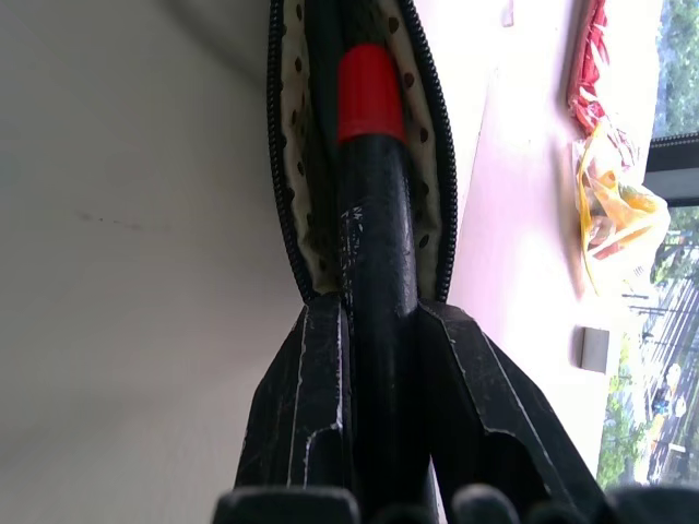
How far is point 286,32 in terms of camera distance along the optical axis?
0.112 meters

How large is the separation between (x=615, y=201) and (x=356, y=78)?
0.354 meters

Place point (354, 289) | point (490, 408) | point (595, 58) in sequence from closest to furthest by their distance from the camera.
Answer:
point (490, 408) → point (354, 289) → point (595, 58)

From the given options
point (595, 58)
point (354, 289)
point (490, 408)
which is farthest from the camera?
point (595, 58)

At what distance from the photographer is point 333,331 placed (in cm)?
7.5

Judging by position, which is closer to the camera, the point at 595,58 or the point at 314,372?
the point at 314,372

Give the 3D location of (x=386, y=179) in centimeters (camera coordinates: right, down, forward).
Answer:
(1.0, -1.9, 9.9)

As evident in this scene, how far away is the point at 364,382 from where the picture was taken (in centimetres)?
8.0

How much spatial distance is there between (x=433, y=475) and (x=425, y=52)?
9.7cm

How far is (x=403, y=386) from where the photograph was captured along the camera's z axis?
8.1 centimetres

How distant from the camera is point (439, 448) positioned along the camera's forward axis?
0.237 ft

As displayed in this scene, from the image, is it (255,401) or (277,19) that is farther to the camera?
(277,19)

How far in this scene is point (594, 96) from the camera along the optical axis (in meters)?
0.370

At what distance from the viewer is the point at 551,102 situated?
1.221 feet

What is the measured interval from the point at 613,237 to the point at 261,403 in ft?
1.337

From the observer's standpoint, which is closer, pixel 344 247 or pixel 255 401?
pixel 255 401

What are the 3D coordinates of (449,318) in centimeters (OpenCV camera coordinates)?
(2.0, 1.1, 8.0)

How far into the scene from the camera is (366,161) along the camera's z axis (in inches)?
3.93

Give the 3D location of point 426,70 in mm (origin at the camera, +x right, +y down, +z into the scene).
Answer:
(21, -48, 108)

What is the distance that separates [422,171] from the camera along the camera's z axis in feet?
0.359

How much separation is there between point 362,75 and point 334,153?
0.020 m

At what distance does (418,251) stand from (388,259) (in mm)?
20
